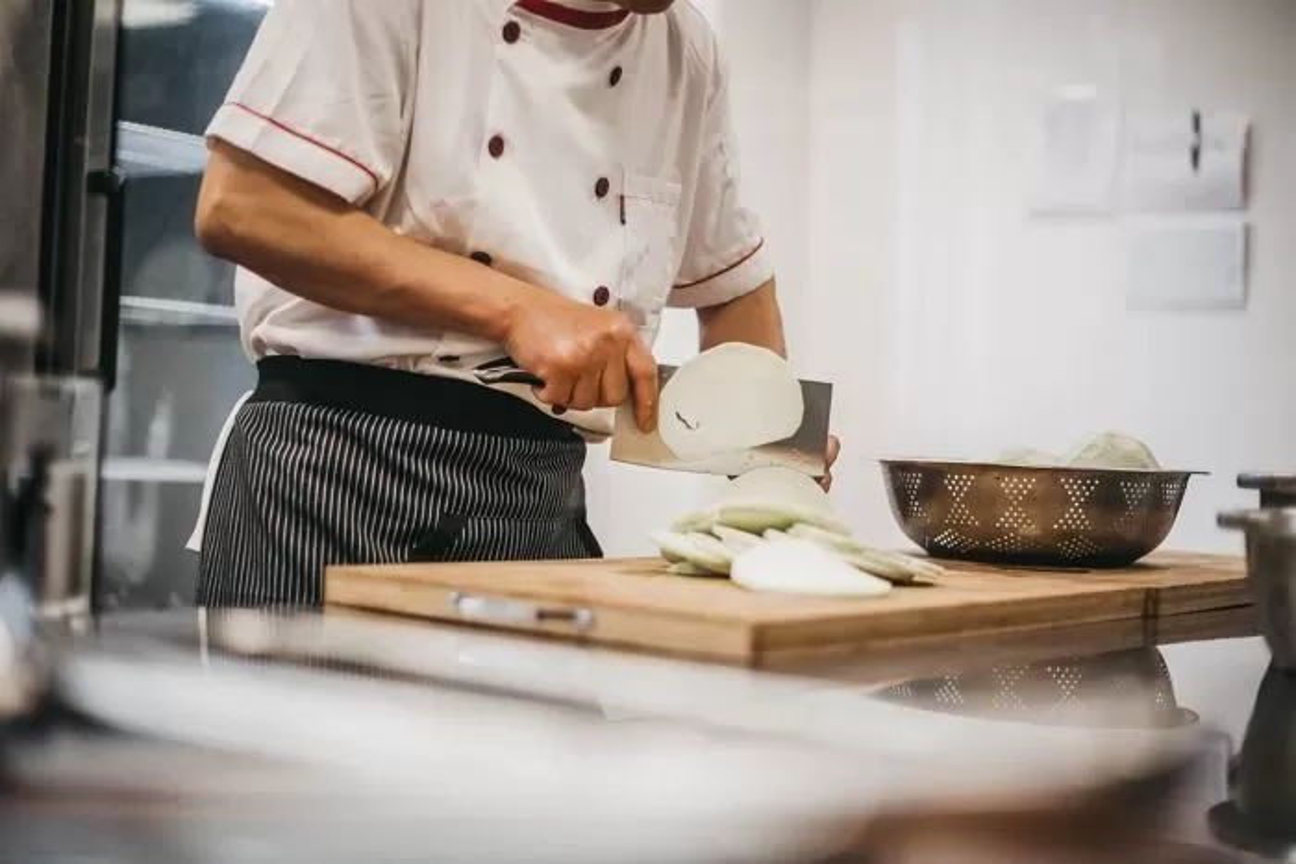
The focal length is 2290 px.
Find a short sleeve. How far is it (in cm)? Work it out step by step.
Location: (721, 217)
Edge pixels: (719, 304), (721, 60)
Apparent size = √((721 − 719)² + (304 − 60)²) = 244 px
Actual size ≈ 25.7 cm
Distance = focal length × actual size ÷ apparent size = 2290 × 25.7 ÷ 244 = 241.2 cm
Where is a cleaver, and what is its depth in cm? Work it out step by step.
Location: (719, 463)
Edge pixels: (478, 378), (826, 452)
Apparent size = √((826 − 478)² + (452 − 378)²) = 356 px
Actual size ≈ 30.9 cm
Distance = focal length × actual size ÷ apparent size = 2290 × 30.9 ÷ 356 = 198.8 cm
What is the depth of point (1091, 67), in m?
3.270
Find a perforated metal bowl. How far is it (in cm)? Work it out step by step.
Location: (1034, 513)
Edge pixels: (893, 506), (1174, 517)
Apparent size = √((1174 − 893)² + (517 − 506)²) = 281 px
Actual size ≈ 24.3 cm
Distance = focal length × actual size ÷ apparent size = 2290 × 24.3 ÷ 281 = 198.0 cm
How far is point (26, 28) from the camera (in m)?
2.862
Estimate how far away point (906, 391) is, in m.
3.430
